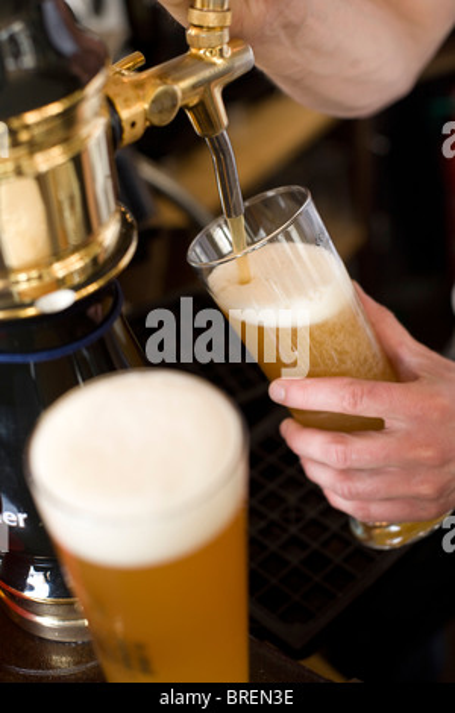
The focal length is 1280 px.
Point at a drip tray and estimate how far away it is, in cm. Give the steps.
Location: (287, 518)
Endpoints: (196, 296), (329, 621)
Span in the image = sqrt((329 - 196)^2 + (621 - 296)^2) = 351 px
Physical span: about 17.1 cm
Depth = focal length * physical span / span in the image = 1280 * 17.1 / 351 = 62.4 cm
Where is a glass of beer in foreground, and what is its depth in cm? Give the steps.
Location: (298, 311)
Endpoints: (246, 202), (413, 539)
Span in the image = sqrt((413 - 246)^2 + (539 - 202)^2) = 376 px
Physical span: about 17.6 cm
Depth = focal length * physical span / span in the image = 1280 * 17.6 / 376 = 59.9 cm
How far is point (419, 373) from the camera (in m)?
0.659
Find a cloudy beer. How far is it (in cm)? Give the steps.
Location: (150, 522)
Endpoints: (117, 376), (187, 680)
Span in the image = sqrt((187 - 117)^2 + (680 - 376)^2) = 312 px
Physical span: about 10.4 cm
Depth = focal length * physical span / span in the image = 1280 * 10.4 / 312 = 42.7 cm
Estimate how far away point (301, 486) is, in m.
0.663
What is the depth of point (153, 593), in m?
0.432
